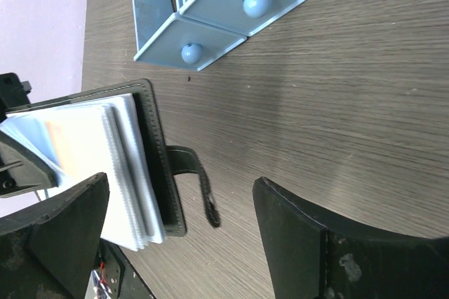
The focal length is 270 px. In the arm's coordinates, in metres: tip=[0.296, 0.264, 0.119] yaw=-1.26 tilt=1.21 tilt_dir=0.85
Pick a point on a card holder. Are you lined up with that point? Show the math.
Card holder: at (172, 160)
Where the gripper would land, going straight down: (288, 176)
Gap right in the picture: about -0.012 m
Gap up in the picture: about 0.011 m
Picture right, in the arm's axes = (cos(yaw), sin(yaw)) = (cos(-1.26), sin(-1.26)) = (0.306, -0.952)
Picture up, in the arm's axes = (-sin(yaw), cos(yaw)) = (0.952, 0.306)
Move = gap right * picture right + gap up * picture up = -0.012 * (0.306, -0.952) + 0.011 * (0.952, 0.306) = (0.007, 0.015) m
Target = tip + move = (0.296, 0.264) + (0.007, 0.015) = (0.303, 0.279) m
Length of the move = sqrt(0.007^2 + 0.015^2) = 0.017 m
Lined up (within 0.02 m)? 0.017 < 0.02, so yes
